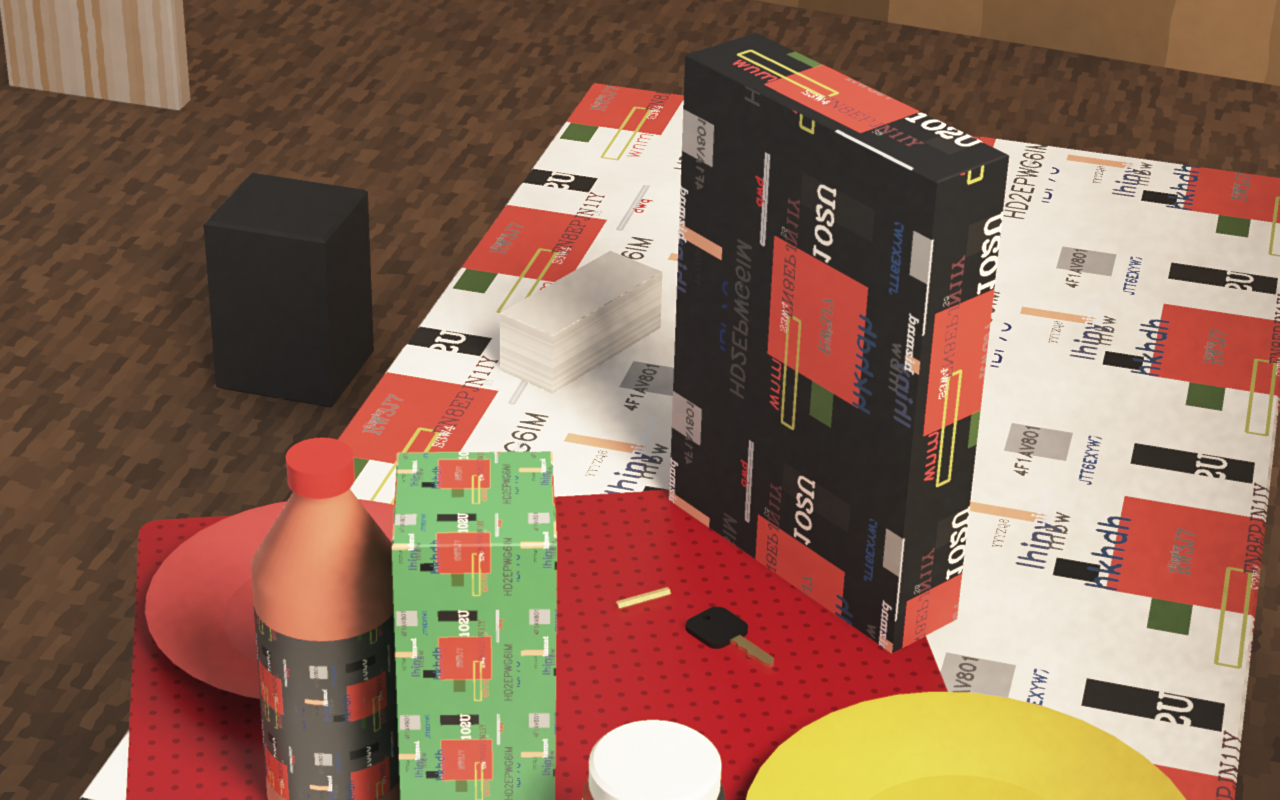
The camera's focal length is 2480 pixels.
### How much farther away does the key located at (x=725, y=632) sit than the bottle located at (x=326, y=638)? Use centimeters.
20 cm farther.

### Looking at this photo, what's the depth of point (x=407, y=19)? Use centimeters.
Estimated at 365 cm.

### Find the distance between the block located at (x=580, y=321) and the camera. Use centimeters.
Somewhere near 153 cm.

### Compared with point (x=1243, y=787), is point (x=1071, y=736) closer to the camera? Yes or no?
yes

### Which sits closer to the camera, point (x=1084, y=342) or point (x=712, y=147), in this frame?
Looks like point (x=712, y=147).

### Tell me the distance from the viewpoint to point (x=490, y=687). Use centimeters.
Close to 110 cm.

